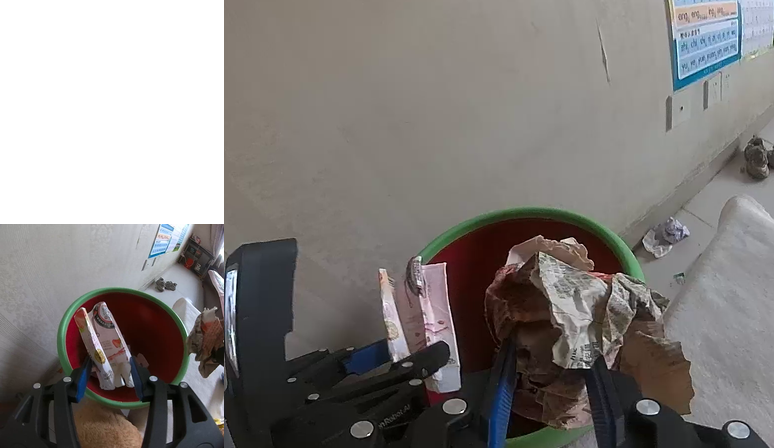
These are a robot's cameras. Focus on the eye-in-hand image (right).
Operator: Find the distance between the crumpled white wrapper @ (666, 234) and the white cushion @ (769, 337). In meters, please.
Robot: I get 0.616 meters.
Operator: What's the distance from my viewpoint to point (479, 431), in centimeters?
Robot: I'd estimate 6.5 centimeters.
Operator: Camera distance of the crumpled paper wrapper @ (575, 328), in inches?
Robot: The crumpled paper wrapper @ (575, 328) sits about 3.9 inches away.
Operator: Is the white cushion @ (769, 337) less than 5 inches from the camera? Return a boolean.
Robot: false
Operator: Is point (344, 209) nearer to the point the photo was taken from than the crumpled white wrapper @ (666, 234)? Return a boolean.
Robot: true
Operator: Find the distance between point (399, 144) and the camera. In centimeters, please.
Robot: It's about 35.3 centimeters away.
